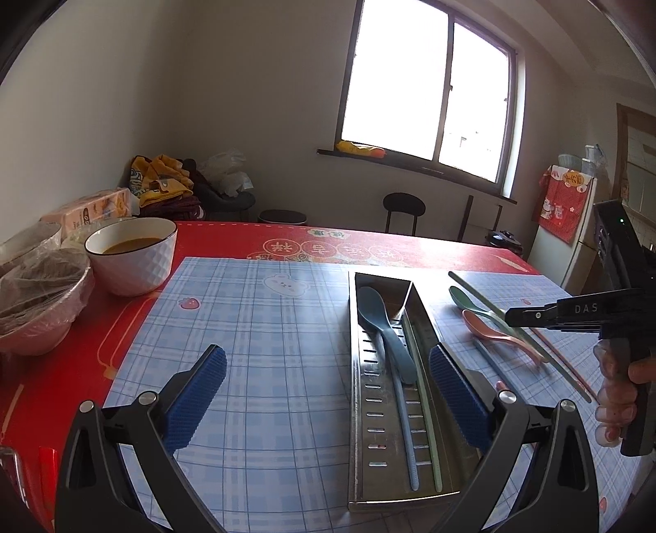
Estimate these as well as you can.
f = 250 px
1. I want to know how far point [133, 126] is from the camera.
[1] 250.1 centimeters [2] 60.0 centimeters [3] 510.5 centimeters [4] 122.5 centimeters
[2] 60.0 centimeters
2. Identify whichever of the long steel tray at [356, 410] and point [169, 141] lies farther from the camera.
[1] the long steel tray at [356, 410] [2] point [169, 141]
[2] point [169, 141]
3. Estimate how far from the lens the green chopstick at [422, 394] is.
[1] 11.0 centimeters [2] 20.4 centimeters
[2] 20.4 centimeters
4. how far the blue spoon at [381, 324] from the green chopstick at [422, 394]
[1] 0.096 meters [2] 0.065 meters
[1] 0.096 meters
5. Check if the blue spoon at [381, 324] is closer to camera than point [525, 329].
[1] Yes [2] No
[1] Yes
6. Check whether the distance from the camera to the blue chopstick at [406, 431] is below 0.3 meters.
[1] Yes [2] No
[1] Yes
